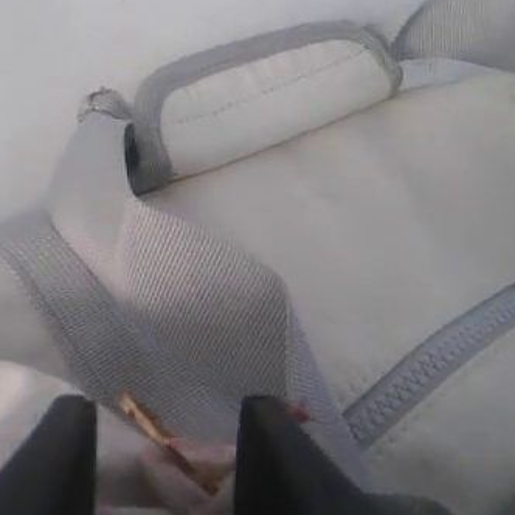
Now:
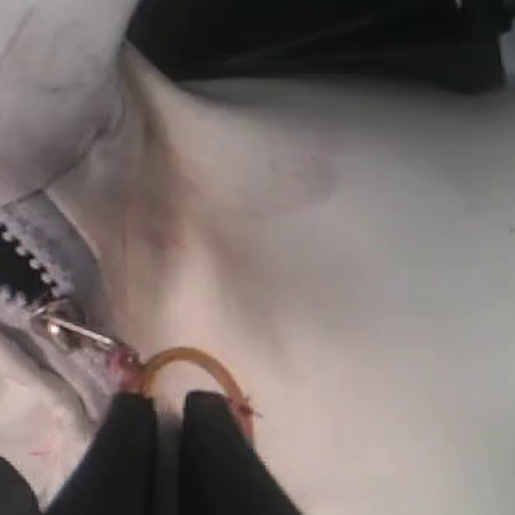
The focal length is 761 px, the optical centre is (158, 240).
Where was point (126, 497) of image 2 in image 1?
on the gripper
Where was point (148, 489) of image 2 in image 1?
on the gripper
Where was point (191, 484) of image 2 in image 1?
on the gripper
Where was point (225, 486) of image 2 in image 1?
on the gripper
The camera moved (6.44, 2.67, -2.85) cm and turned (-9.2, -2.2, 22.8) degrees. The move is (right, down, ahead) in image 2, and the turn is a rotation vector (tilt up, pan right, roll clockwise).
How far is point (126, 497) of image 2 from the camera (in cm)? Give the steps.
Same point in image 1: it moves with the camera, so can't triangulate
Estimated depth ≈ 8.5 cm
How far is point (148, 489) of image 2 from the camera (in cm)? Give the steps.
Same point in image 1: it moves with the camera, so can't triangulate
Estimated depth ≈ 9.0 cm
